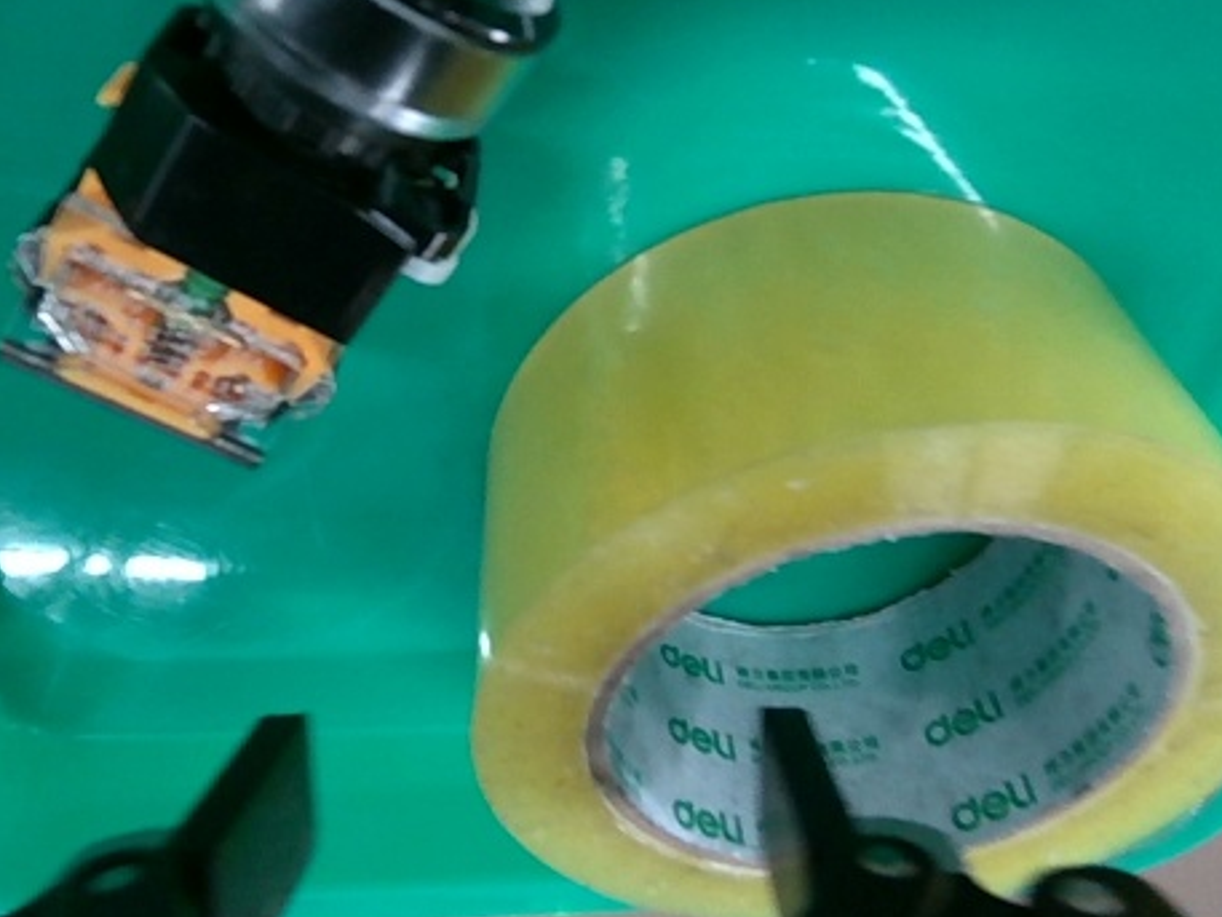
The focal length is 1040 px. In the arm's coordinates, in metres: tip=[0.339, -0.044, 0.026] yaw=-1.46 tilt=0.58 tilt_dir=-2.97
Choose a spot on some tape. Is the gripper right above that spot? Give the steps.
Tape: pixel (851, 458)
Where the gripper would land: (537, 753)
Gap right in the image ≈ 0.037 m
Gap up in the image ≈ 0.075 m
Image right, in the arm's axes = (cos(yaw), sin(yaw)) = (cos(-1.46), sin(-1.46)) = (0.111, -0.994)
Image up, in the arm's axes = (-sin(yaw), cos(yaw)) = (0.994, 0.111)
Move = gap right × image right + gap up × image up = 0.037 × (0.111, -0.994) + 0.075 × (0.994, 0.111) = (0.079, -0.028) m
Goal = tip + move = (0.339, -0.044) + (0.079, -0.028) = (0.418, -0.072) m
Distance to move = √(0.079² + (-0.028)²) = 0.084 m
Lined up (within 0.02 m)? 0.084 ≥ 0.02, so no
